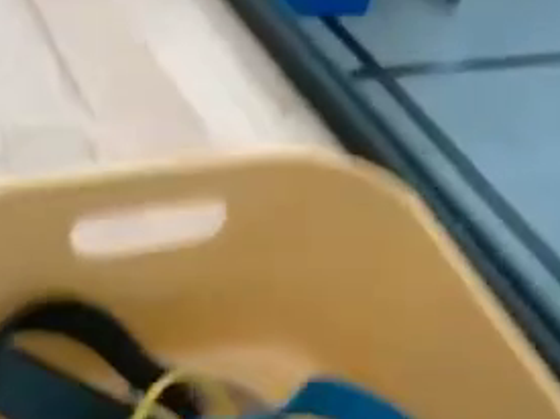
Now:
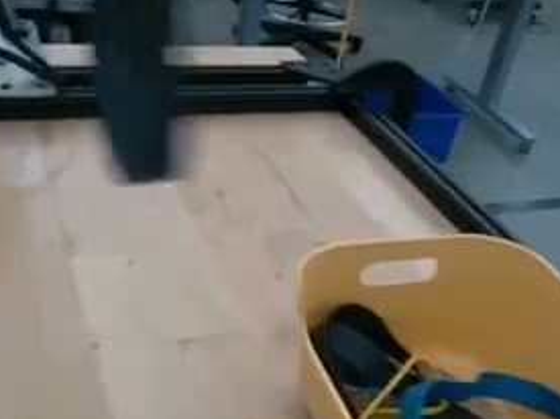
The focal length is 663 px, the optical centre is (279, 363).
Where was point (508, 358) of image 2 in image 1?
[354, 363]
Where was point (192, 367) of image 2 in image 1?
out of view
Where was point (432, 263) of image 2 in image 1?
[215, 206]
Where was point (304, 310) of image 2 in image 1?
out of view
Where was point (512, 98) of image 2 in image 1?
out of view
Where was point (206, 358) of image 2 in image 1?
out of view
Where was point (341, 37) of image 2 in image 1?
out of view
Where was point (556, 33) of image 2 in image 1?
out of view
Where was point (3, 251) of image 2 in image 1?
out of view
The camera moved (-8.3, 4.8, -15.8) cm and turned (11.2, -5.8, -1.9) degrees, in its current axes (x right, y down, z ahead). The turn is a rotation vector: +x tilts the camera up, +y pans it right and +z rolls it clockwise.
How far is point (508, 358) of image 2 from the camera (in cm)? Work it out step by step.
Match in image 1: (354, 363)
Lens distortion: small
Corrected for the turn = (354, 363) rotated by (-11.2, 5.8, 1.9) degrees = (423, 499)
Parallax in y = 499 - 358 = 141 px
Pixels from centre = 499 - 363 = 136 px
Depth = (focal length · move down - pixels from centre · move ahead) / parallax = (663 · 4.8 - 136 · (-15.8)) / 141 = (3182.4 - (-2148.8)) / 141 = 5331.2 / 141 = 37.8 cm
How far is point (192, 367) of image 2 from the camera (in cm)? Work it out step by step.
Match in image 1: out of view, so can't triangulate
Depth ≈ 37.3 cm
